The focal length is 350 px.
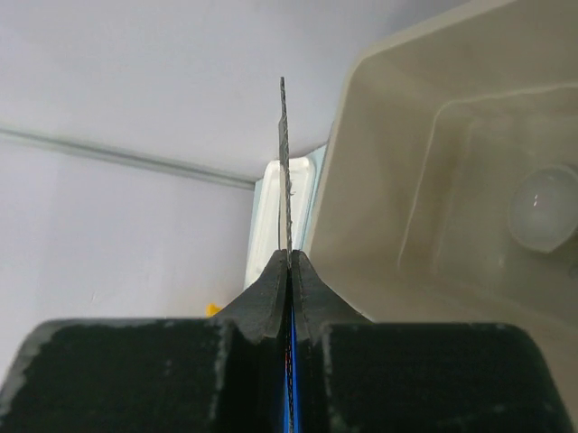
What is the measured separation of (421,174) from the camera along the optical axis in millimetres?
355

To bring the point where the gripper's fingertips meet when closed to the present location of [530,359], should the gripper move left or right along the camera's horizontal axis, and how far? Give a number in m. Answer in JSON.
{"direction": "right", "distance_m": 0.023}

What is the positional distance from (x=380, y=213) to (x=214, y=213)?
25.41 inches

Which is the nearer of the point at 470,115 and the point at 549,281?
the point at 549,281

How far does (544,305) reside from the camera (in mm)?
269

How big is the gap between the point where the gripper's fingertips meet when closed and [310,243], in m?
0.177

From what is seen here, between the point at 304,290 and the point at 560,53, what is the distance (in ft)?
0.769

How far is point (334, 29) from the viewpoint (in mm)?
350

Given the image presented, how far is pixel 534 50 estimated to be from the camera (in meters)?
0.221

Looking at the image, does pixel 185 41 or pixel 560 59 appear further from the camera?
pixel 185 41

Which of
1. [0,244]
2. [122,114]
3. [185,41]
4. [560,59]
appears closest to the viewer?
[560,59]

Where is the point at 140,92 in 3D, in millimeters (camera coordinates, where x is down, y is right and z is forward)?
(-188, -227, 520)

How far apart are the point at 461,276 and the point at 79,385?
0.358 metres

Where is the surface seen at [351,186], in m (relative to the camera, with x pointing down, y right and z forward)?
(-0.031, 0.055, 0.331)

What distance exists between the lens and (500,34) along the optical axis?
0.706 ft

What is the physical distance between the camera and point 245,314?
0.081m

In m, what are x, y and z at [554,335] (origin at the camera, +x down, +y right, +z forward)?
(0.084, 0.189, 0.252)

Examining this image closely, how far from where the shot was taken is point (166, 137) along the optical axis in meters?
0.700

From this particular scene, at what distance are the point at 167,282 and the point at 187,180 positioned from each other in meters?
0.258

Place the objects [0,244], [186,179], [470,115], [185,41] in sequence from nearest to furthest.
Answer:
1. [470,115]
2. [185,41]
3. [0,244]
4. [186,179]

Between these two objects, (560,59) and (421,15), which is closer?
(560,59)

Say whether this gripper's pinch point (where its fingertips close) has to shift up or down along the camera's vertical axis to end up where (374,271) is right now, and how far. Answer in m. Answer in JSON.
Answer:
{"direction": "down", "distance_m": 0.033}

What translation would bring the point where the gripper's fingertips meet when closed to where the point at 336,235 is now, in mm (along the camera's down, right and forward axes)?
(-1, 42, 182)

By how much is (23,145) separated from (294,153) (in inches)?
22.75

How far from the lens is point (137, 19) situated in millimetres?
360

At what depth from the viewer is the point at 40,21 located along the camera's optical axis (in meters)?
0.378

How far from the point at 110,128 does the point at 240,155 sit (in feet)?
0.846
